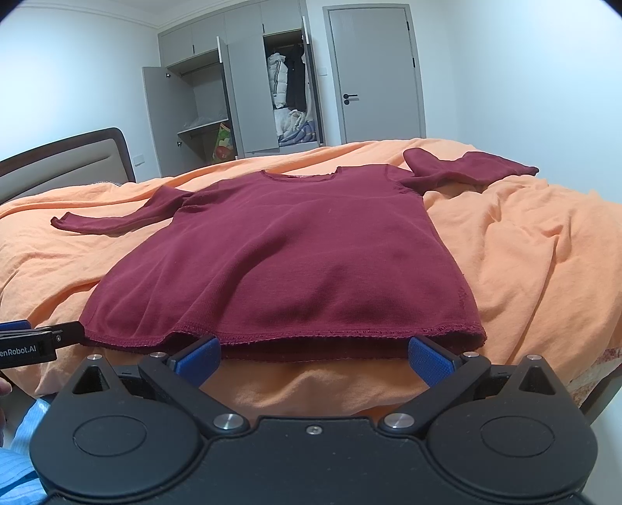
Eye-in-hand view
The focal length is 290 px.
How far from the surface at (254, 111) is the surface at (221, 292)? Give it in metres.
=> 3.008
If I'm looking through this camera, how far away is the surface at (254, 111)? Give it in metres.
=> 2.711
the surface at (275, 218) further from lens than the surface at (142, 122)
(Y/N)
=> N
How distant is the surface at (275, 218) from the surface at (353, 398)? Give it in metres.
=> 0.225
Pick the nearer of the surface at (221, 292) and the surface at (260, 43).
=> surface at (221, 292)
